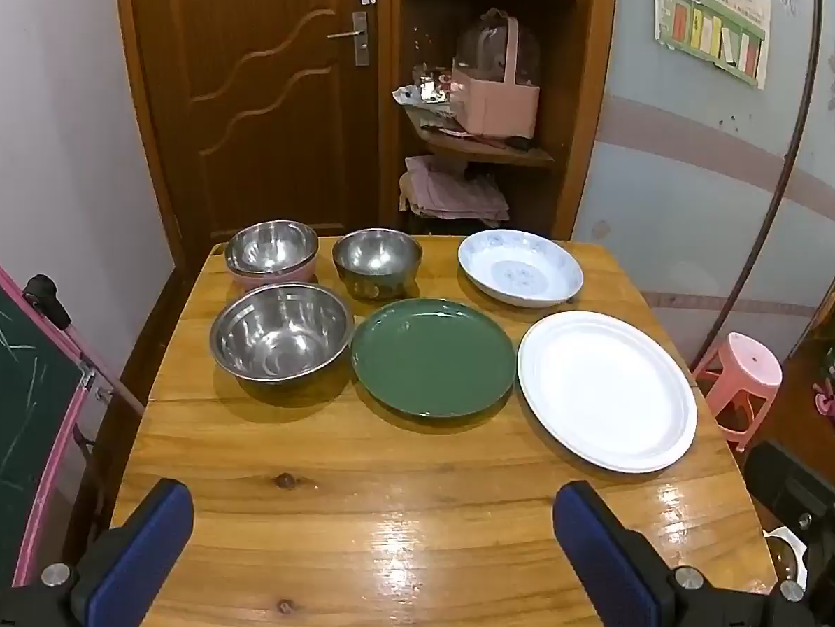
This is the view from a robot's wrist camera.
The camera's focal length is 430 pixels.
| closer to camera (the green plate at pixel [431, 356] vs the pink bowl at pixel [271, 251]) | green plate |
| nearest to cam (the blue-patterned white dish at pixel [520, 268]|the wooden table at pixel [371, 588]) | wooden table |
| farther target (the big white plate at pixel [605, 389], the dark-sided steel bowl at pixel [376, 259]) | dark-sided steel bowl |
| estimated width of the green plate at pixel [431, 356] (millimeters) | 177 |
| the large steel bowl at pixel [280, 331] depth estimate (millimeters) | 485 |
